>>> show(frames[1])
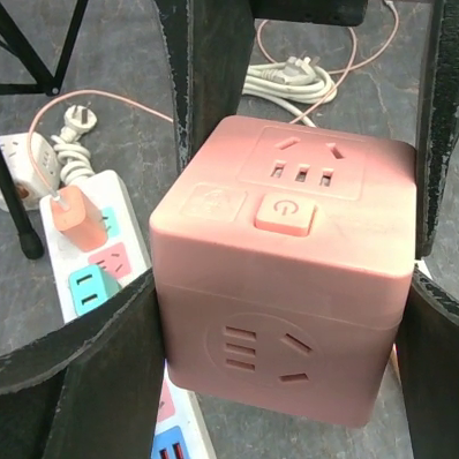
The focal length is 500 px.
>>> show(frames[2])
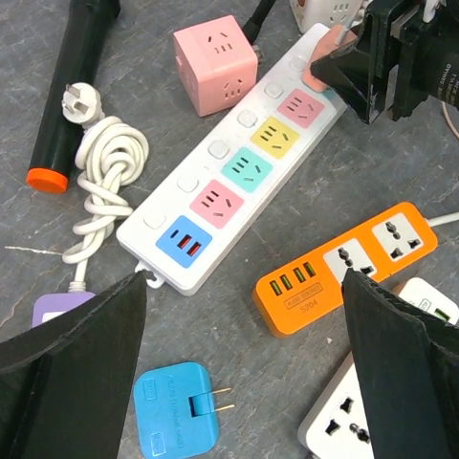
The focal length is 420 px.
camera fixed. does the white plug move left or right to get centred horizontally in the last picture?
right
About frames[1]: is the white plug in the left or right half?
left
